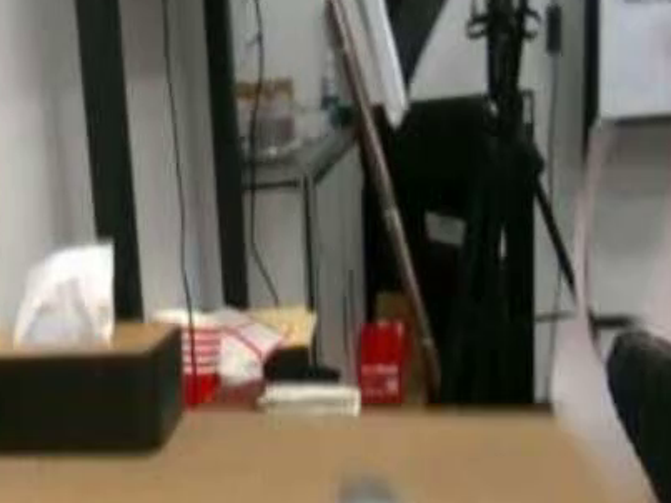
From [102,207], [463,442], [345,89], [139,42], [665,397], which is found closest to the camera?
[665,397]

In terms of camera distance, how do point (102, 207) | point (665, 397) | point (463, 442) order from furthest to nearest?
point (102, 207) → point (463, 442) → point (665, 397)

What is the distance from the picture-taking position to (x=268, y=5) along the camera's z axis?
274.0cm

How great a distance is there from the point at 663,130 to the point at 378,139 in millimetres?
818

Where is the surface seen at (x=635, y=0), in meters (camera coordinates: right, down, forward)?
(0.808, -0.514, 2.407)

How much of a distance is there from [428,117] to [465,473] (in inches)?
82.30

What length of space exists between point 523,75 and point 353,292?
0.708m

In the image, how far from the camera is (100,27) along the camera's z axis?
0.890 m

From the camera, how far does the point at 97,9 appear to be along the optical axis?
0.886m

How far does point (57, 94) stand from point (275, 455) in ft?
1.562

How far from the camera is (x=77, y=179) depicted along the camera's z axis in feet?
3.309

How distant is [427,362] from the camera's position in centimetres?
275.1

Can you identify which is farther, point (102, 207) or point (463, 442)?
point (102, 207)

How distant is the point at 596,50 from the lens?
8.020ft

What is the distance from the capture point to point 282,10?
107.83 inches

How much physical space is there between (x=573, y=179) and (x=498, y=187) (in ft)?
1.900

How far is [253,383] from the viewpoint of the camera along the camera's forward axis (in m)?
1.173

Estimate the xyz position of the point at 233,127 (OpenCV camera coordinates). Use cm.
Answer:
(-18.5, -16.6, 143.7)

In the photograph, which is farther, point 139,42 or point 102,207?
point 139,42

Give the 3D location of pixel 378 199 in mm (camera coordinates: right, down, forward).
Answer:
(131, -129, 2756)

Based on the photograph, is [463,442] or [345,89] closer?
[463,442]

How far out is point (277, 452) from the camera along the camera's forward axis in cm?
72.2

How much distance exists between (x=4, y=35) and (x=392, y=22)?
2.050ft
